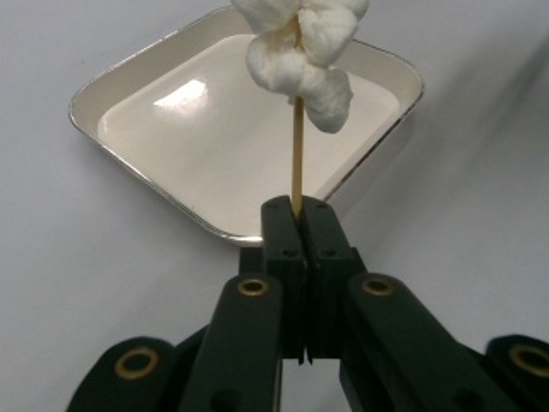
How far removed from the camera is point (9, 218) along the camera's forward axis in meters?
0.170

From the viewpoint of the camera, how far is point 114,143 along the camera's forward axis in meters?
0.198

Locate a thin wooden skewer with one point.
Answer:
(297,155)

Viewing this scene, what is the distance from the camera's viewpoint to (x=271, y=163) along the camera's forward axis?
0.188 meters

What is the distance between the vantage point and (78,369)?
0.429ft

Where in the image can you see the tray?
(150, 175)

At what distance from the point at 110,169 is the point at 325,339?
154 millimetres

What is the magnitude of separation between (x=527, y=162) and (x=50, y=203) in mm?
237

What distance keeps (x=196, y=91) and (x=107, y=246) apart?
0.110 metres

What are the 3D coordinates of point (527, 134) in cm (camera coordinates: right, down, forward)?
(13.3, -3.8, 20.2)

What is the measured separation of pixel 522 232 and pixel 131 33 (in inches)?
10.84

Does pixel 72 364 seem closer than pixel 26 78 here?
Yes

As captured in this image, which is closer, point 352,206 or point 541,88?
point 352,206

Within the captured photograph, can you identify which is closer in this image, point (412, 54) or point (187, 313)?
point (187, 313)

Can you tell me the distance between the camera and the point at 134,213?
0.172m

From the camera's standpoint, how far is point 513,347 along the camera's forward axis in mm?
60

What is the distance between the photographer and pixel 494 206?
0.174 meters

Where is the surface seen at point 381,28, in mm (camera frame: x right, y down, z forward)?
(76, -127, 270)

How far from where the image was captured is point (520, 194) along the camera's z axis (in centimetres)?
17.8
